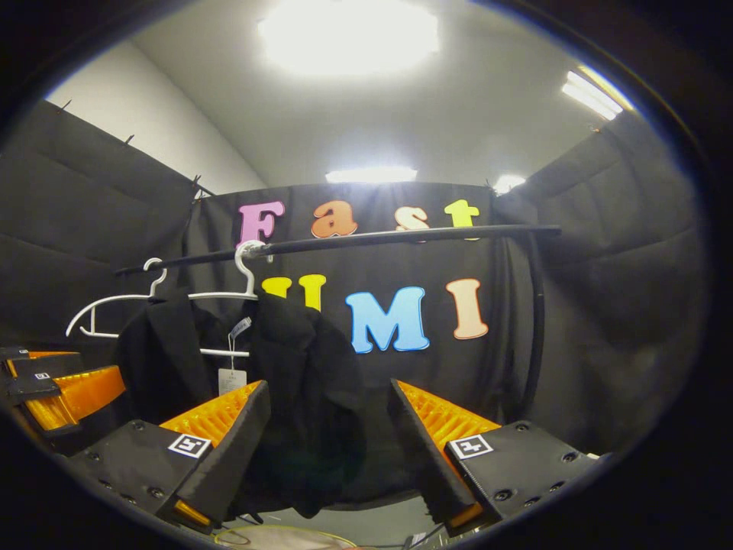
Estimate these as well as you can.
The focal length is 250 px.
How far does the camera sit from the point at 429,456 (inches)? About 2.7 in.
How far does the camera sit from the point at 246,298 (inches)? About 12.8 in.
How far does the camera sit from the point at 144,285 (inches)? About 32.6 in.
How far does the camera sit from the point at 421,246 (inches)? About 44.3 in.
